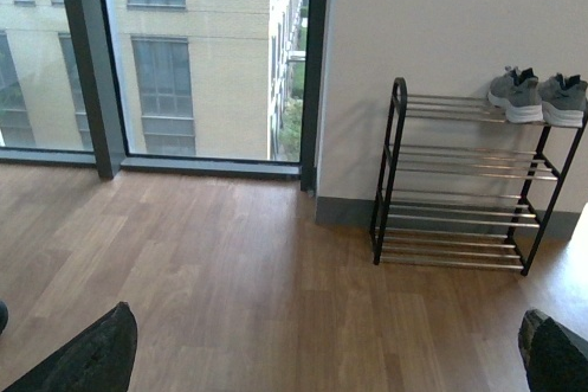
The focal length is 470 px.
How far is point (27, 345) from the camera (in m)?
1.033
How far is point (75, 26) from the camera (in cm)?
149.5
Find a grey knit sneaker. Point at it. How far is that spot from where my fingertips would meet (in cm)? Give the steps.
Where the fingertips would meet: pixel (322, 319), depth ≈ 10.2 cm
Grey knit sneaker: pixel (514, 92), depth ≈ 111.2 cm
Ahead = object depth − fingertip depth = 111.2 − 10.2 = 101.0 cm
Right of the fingertips ≈ 54.2 cm
Down from the fingertips ≈ -32.2 cm
Straight-line distance = √(ahead² + right² + down²) = √(101.0² + 54.2² + (-32.2)²) = 119.1 cm
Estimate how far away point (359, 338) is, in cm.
107.3
